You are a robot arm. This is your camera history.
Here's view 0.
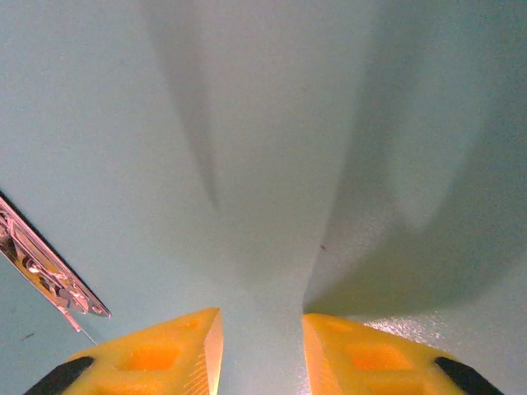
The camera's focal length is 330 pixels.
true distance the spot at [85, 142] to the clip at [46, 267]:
4.0 inches.
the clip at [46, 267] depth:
6.3 inches.
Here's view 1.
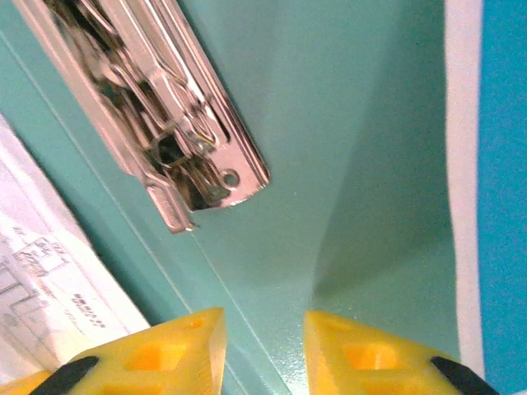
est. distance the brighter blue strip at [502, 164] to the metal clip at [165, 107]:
2.8 inches.
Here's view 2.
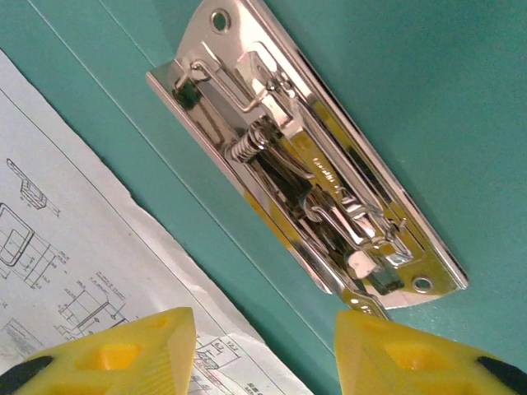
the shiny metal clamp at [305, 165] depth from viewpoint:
3.3 inches.
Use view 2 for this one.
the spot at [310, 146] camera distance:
3.1 inches.
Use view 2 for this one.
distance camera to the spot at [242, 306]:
4.9 inches.
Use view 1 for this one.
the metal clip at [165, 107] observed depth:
3.0 inches.
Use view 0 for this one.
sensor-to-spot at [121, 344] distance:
2.7 inches.
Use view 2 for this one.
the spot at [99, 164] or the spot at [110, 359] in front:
The spot at [110, 359].
